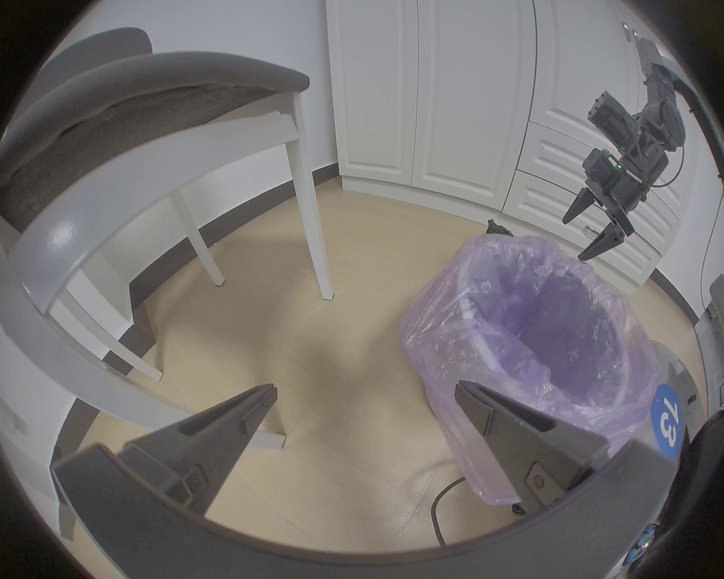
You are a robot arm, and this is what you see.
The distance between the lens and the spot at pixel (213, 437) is 1.8 inches.
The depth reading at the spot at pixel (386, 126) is 25.8 inches.
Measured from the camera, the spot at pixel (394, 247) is 24.5 inches away.
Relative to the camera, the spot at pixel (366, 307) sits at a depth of 18.2 inches.
